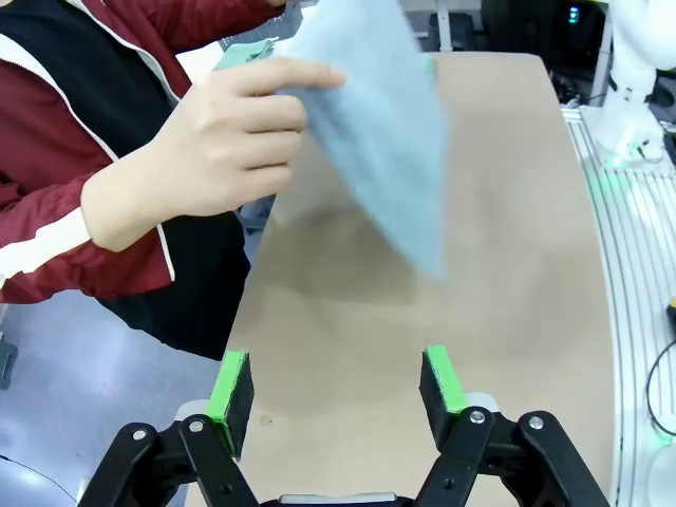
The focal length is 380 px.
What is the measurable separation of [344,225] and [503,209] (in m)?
0.279

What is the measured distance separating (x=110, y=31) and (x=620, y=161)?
106.0 cm

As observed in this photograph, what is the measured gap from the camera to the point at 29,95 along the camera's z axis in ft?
0.985

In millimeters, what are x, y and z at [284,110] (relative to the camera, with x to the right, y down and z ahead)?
(-31, -91, 217)

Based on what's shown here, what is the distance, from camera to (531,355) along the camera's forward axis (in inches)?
18.82

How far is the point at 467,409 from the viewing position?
10.2 centimetres

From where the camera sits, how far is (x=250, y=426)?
0.523m

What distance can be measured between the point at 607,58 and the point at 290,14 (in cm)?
169.9

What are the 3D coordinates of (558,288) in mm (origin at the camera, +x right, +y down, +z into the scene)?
(338, 41, 515)

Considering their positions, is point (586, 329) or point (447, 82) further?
point (447, 82)

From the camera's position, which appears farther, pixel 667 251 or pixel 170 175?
pixel 667 251

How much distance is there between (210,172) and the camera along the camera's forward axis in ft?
0.719

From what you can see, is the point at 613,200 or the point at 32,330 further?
the point at 32,330

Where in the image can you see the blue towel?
[380,117]

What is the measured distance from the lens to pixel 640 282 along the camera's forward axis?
1.977 ft

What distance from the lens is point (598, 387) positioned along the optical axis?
425mm

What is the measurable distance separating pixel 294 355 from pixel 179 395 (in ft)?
4.137

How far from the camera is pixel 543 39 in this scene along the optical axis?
156.5 centimetres
